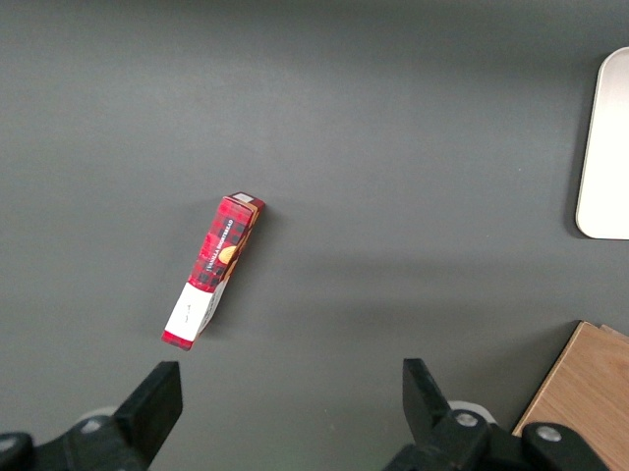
- viewer distance to point (42,291) (cm): 57
- point (383,126) depth (cm): 53
- viewer distance to point (254,135) (cm): 53
- distance between point (383,126) and point (254,135) (cm): 18
- depth reading for point (21,294) (cm): 57
- camera-to-point (413,39) distance (cm): 51
- farther target (point (455,393), point (298,204)): point (455,393)
- point (21,294) to point (298,204) straight line (cm): 44
